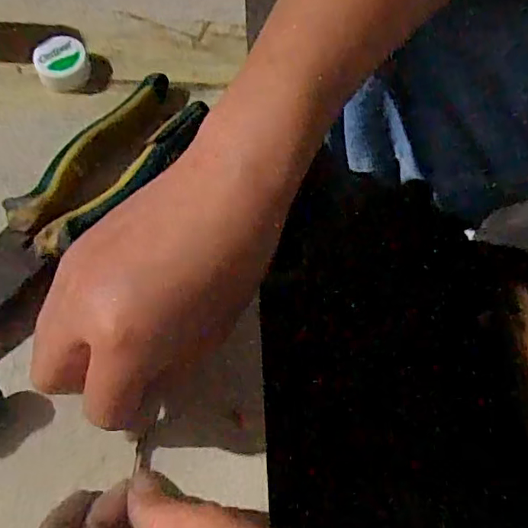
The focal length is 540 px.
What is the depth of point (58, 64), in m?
0.325
